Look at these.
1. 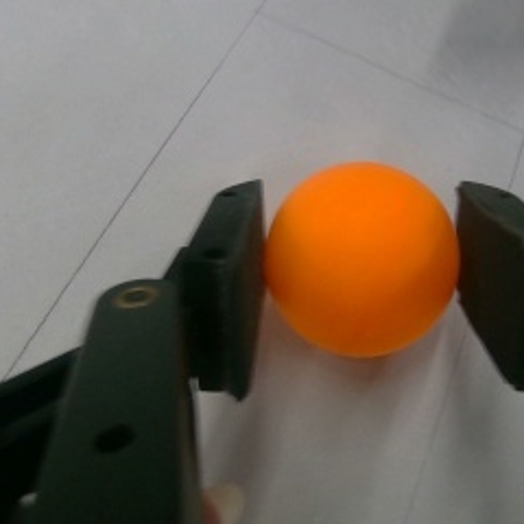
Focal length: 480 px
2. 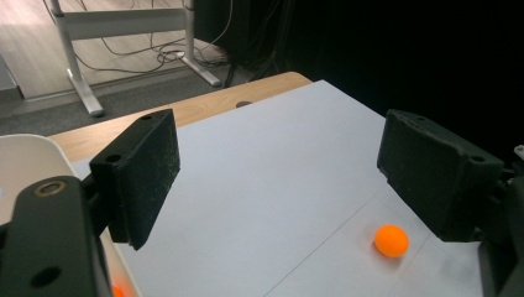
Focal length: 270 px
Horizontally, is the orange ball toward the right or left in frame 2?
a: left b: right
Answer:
b: right
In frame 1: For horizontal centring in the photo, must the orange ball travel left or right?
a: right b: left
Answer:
b: left
